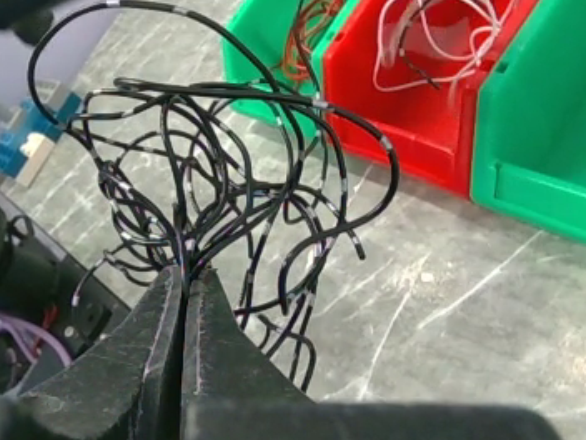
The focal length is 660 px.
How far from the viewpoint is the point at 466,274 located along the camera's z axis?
1.315ft

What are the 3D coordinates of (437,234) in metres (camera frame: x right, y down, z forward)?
(0.089, 0.009, 0.424)

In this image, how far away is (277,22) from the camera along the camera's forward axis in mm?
539

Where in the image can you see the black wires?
[217,172]

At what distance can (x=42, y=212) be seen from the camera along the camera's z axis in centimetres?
70.8

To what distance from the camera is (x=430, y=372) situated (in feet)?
1.261

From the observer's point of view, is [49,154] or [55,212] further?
[49,154]

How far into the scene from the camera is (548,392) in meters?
0.347

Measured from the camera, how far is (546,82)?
0.373 meters

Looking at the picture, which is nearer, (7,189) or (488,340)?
(488,340)

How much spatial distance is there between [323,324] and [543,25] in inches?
8.63

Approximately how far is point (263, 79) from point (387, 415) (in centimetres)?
51.0

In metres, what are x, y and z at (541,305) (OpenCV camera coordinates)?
(0.132, 0.046, 0.369)

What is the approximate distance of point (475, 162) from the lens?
1.220 ft

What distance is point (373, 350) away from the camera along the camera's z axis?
1.344ft

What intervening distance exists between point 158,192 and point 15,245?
0.142 metres

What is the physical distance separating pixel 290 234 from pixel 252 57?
5.28 inches
